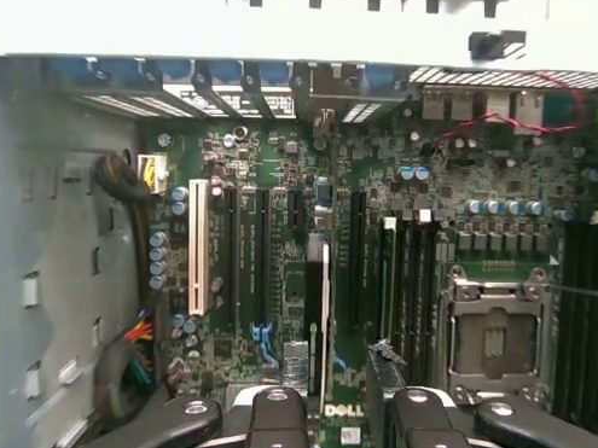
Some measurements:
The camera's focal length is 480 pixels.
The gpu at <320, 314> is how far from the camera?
Approx. 24.2 centimetres
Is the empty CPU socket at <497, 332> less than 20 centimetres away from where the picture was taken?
No
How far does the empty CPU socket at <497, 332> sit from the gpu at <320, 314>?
Approx. 14.5 centimetres
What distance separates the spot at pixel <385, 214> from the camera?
Approx. 31.1 centimetres
